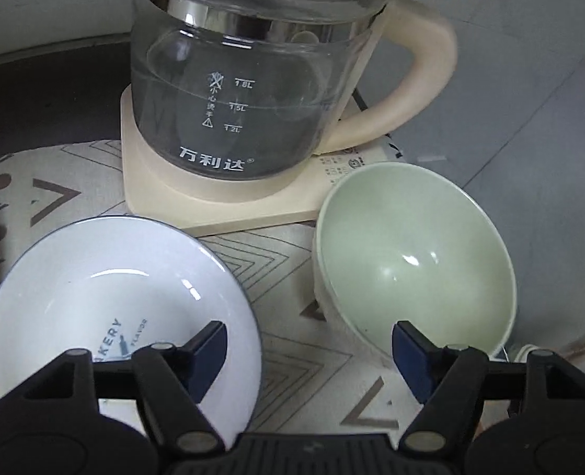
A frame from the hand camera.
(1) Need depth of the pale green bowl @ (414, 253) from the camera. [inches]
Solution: Approximately 11.6 in.
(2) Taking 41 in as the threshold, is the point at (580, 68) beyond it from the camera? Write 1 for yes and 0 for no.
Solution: 0
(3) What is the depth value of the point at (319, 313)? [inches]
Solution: Approximately 10.7 in.
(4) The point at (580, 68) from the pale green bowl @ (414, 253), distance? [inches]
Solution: Approximately 26.1 in.
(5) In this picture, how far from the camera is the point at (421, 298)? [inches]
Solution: Approximately 11.5 in.
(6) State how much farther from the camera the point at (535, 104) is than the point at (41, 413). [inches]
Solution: Approximately 24.3 in.
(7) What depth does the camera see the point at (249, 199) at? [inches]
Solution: Approximately 10.6 in.
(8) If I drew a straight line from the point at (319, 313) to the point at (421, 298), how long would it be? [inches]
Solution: Approximately 3.3 in.
